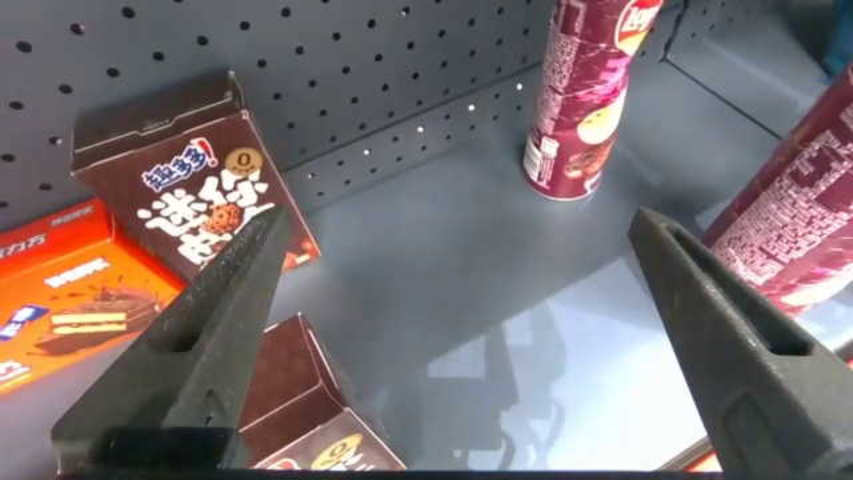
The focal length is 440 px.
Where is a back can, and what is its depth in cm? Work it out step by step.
Position in the image: (580, 107)
Endpoints: (543, 77), (622, 105)
Size in pixels = sqrt((622 - 543)**2 + (105 - 77)**2) = 84 px
True size ~ 5.5 cm
Depth = focal length * true size / size in pixels = 440 * 5.5 / 84 = 28.8 cm
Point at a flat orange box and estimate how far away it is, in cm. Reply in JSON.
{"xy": [67, 294], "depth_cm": 26.9}
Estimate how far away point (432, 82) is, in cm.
33.9
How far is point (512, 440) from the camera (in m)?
0.266
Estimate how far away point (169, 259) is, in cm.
28.6
